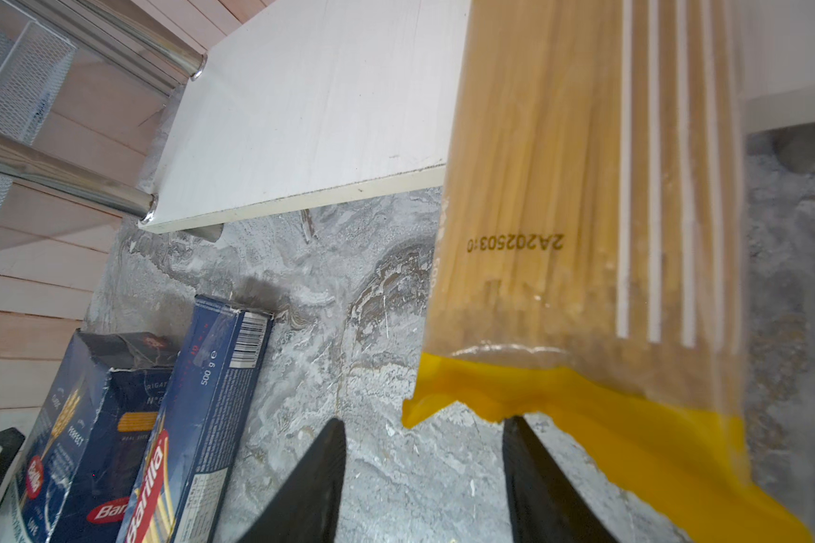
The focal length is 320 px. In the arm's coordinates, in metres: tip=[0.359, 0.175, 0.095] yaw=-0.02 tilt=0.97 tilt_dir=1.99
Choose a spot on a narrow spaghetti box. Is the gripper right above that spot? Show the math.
Narrow spaghetti box: at (181, 482)
Spot straight below the gripper: (501, 414)
Offset right in the picture ≈ -0.219 m
Offset up in the picture ≈ -0.043 m
Picture right, in the arm's axes = (cos(yaw), sin(yaw)) = (cos(-0.02), sin(-0.02)) = (1.000, -0.020)
Picture up, in the arm's axes = (-sin(yaw), cos(yaw)) = (0.020, 1.000)
Move = offset right × picture right + offset up × picture up = -0.219 × (1.000, -0.020) + (-0.043) × (0.020, 1.000) = (-0.220, -0.039) m
Target = tip + move = (0.359, 0.175) + (-0.220, -0.039) = (0.139, 0.136) m
Length of the move = √((-0.220)² + (-0.039)²) = 0.223 m
Lined up (within 0.02 m)? 0.223 ≥ 0.02, so no
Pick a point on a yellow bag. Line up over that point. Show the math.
Yellow bag: at (585, 323)
Spot straight below the gripper: (501, 414)
Offset right in the picture ≈ 0.051 m
Offset up in the picture ≈ 0.025 m
Picture right, in the arm's axes = (cos(yaw), sin(yaw)) = (cos(-0.02), sin(-0.02)) = (1.000, -0.020)
Picture up, in the arm's axes = (-sin(yaw), cos(yaw)) = (0.020, 1.000)
Move = offset right × picture right + offset up × picture up = 0.051 × (1.000, -0.020) + 0.025 × (0.020, 1.000) = (0.051, 0.024) m
Target = tip + move = (0.359, 0.175) + (0.051, 0.024) = (0.410, 0.199) m
Length of the move = √(0.051² + 0.024²) = 0.056 m
Lined up before the move (within 0.02 m)? 0.056 ≥ 0.02, so no
